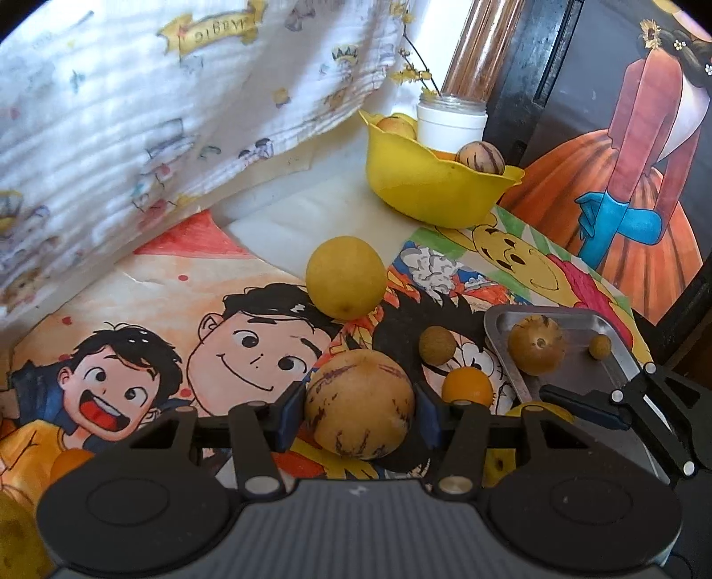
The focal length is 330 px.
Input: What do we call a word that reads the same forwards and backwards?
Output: It is called a palindrome.
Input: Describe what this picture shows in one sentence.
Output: A black gripper reaches over a surface covered in cartoon pictures, where round fruit-like objects lie near a yellow bowl and a grey tray.
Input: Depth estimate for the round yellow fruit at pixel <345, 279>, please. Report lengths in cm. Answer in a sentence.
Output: That's 20.7 cm.
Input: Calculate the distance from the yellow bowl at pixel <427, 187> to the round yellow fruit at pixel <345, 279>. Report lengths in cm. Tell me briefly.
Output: roughly 18.6 cm
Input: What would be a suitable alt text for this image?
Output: A black gripper around a round, mottled object on a cartoon-printed surface.
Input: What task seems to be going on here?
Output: Picking up a round object
